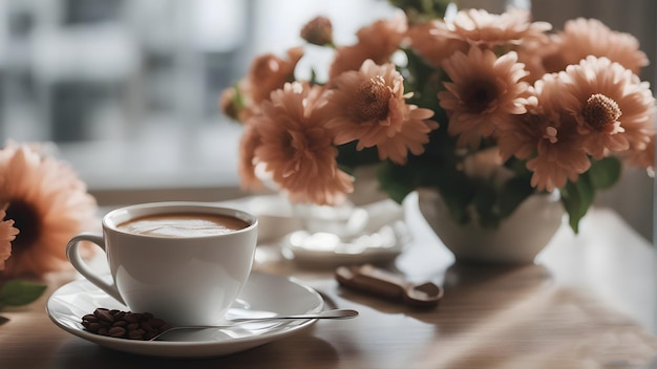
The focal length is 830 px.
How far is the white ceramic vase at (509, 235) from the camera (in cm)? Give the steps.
Edges: (419, 210), (564, 213)
Real size ≈ 16.2 cm
Apparent size = √((564 - 419)² + (213 - 210)²) = 145 px
Distance from the camera = focal length × real size / apparent size = 830 × 16.2 / 145 = 92.7 cm
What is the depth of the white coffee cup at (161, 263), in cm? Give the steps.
Edges: (65, 252), (255, 252)
Real size ≈ 15.5 cm
Apparent size = 255 - 65 = 190 px
Distance from the camera = focal length × real size / apparent size = 830 × 15.5 / 190 = 67.7 cm
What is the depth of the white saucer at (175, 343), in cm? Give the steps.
Edges: (47, 313), (325, 304)
Real size ≈ 23.8 cm
Apparent size = √((325 - 47)² + (313 - 304)²) = 278 px
Distance from the camera = focal length × real size / apparent size = 830 × 23.8 / 278 = 71.1 cm
